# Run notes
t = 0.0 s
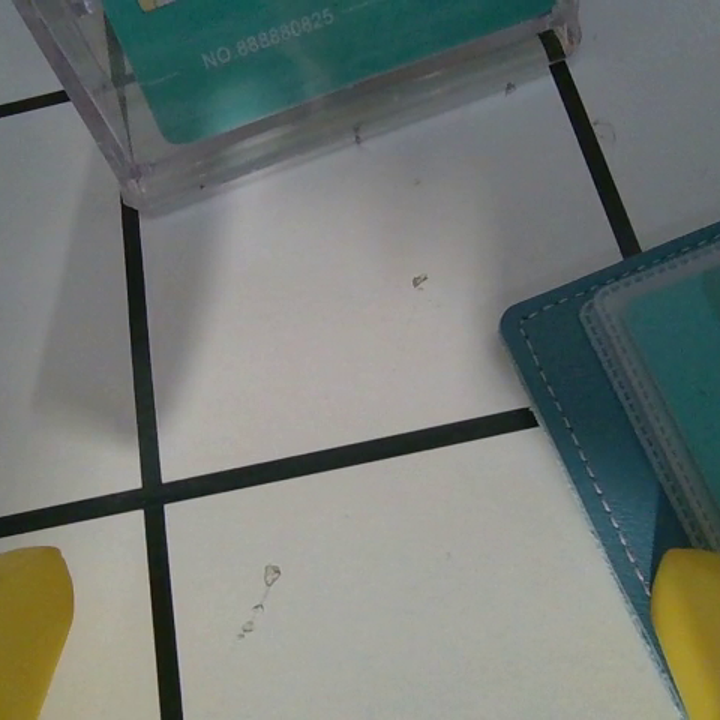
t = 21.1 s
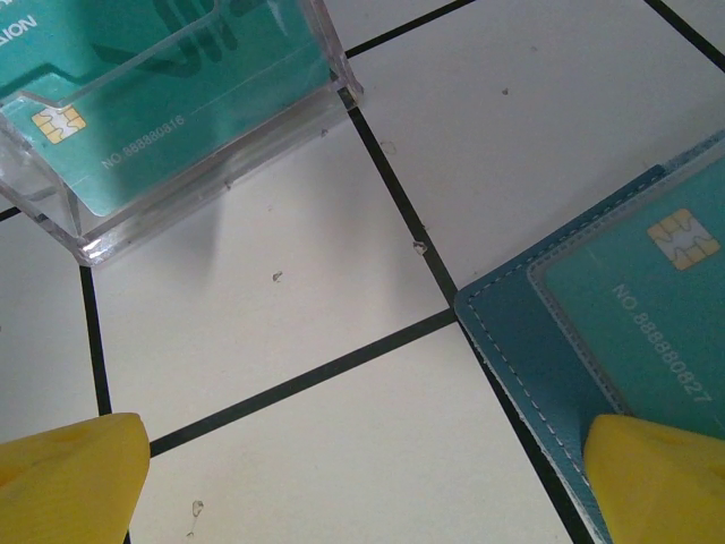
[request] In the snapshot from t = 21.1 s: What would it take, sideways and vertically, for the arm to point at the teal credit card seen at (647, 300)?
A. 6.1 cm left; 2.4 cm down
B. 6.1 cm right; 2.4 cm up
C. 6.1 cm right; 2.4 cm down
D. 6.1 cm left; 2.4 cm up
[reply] B. 6.1 cm right; 2.4 cm up
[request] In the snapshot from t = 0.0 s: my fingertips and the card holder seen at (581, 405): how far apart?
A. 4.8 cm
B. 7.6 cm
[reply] A. 4.8 cm
